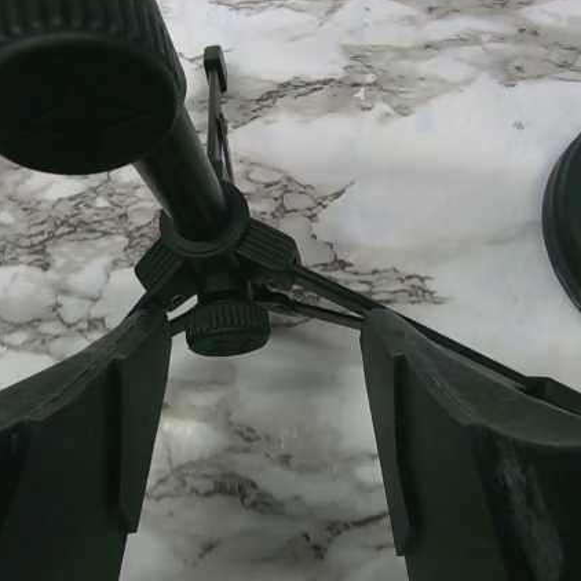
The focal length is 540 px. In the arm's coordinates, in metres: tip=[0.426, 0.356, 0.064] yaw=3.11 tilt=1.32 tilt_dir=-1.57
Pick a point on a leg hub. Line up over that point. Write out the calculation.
Leg hub: at (222, 265)
Going straight down, the gripper lands at: (265, 325)
Gap right in the image ≈ -0.007 m
Gap up in the image ≈ 0.010 m
Image right, in the arm's axes = (cos(yaw), sin(yaw)) = (cos(3.11), sin(3.11)) = (-1.000, 0.032)
Image up, in the arm's axes = (-sin(yaw), cos(yaw)) = (-0.032, -1.000)
Move = gap right * image right + gap up * image up = -0.007 * (-1.000, 0.032) + 0.010 * (-0.032, -1.000) = (0.007, -0.010) m
Goal = tip + move = (0.426, 0.356) + (0.007, -0.010) = (0.433, 0.346) m
Distance to move = sqrt(0.007^2 + (-0.010)^2) = 0.012 m
Already lined up (within 0.02 m)? 0.012 < 0.02, so yes
